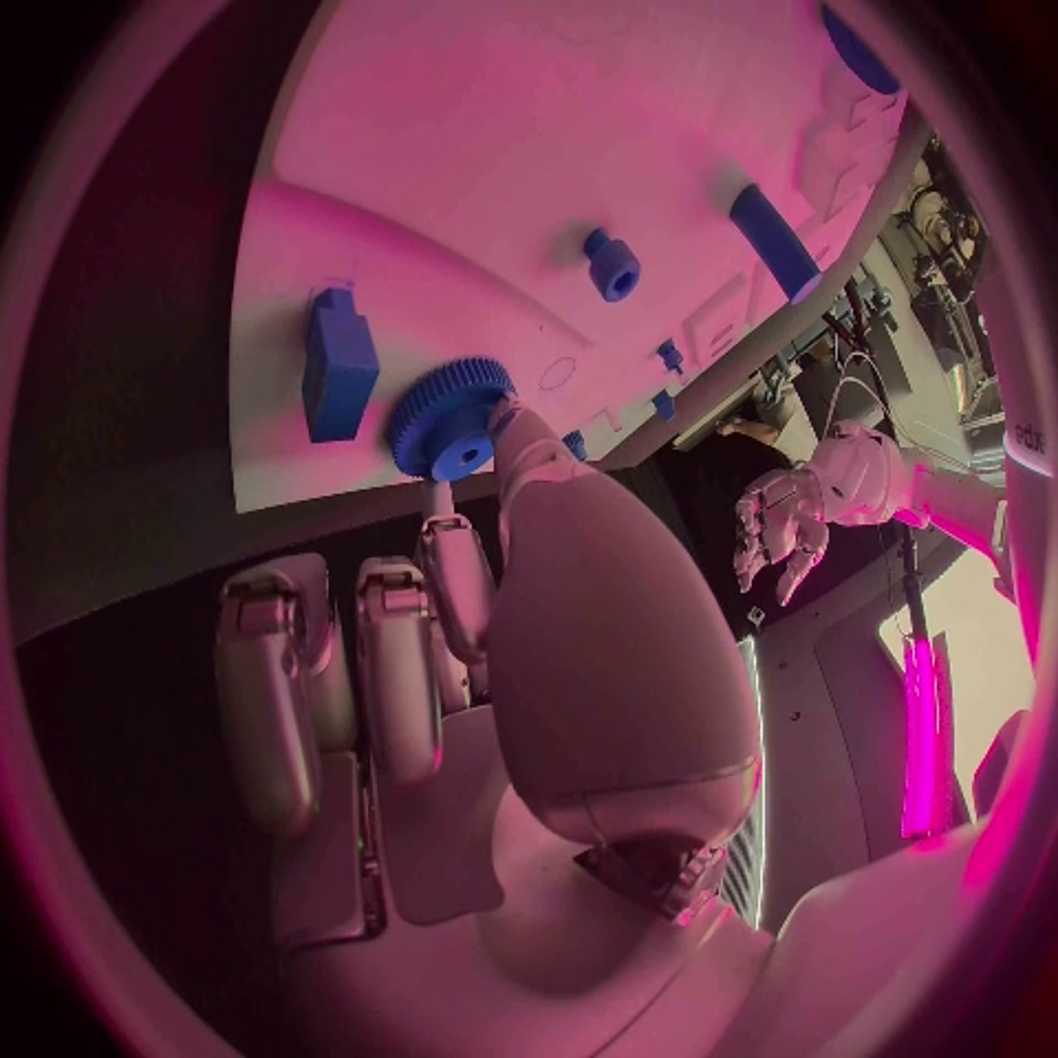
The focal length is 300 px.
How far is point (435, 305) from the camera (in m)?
0.084
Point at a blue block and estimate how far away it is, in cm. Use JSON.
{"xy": [340, 364], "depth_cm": 5.4}
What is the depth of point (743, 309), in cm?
17.4
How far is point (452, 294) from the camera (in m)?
0.083
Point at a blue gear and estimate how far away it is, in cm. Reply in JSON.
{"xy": [452, 422], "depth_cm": 11.7}
